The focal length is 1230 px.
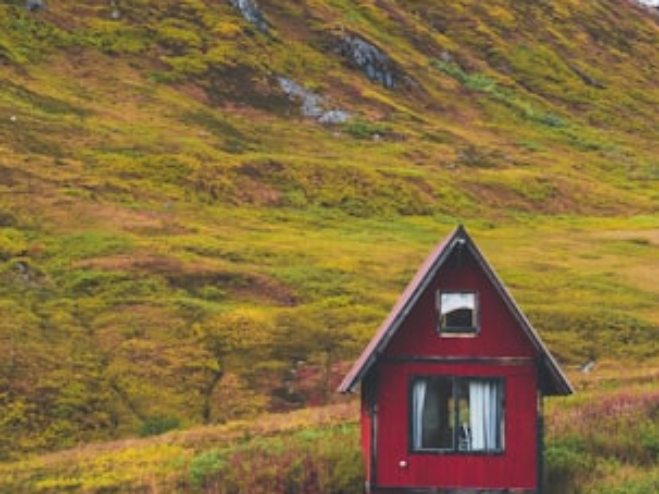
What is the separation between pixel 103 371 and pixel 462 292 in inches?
880

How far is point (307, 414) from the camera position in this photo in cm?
4669

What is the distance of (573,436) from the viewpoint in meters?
38.2

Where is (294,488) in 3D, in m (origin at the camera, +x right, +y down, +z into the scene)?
(-1.03, 6.79, 34.78)

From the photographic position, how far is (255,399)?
51201 millimetres

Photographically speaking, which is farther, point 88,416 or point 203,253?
point 203,253

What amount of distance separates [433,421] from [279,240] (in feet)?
145

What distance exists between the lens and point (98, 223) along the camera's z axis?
242 ft

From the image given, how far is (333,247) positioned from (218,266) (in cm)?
1127

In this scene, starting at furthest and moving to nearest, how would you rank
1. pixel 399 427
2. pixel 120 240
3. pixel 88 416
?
pixel 120 240
pixel 88 416
pixel 399 427

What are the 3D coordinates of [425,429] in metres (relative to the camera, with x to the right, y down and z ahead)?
(2.52, 4.92, 33.52)

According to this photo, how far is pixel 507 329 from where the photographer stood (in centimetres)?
3419

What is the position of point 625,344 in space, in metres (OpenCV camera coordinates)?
(14.01, 4.66, 59.94)

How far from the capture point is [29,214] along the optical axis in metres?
72.2

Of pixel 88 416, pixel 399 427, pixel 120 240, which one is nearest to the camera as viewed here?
pixel 399 427

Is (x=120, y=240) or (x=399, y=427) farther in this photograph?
(x=120, y=240)

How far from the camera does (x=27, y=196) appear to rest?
75.9 metres

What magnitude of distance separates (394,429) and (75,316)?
2749cm

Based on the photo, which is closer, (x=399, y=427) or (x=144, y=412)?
(x=399, y=427)

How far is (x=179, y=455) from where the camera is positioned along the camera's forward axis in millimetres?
38031

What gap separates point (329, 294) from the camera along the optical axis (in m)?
64.5

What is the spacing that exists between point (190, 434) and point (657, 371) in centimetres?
2115

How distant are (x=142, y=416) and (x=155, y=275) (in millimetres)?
16579
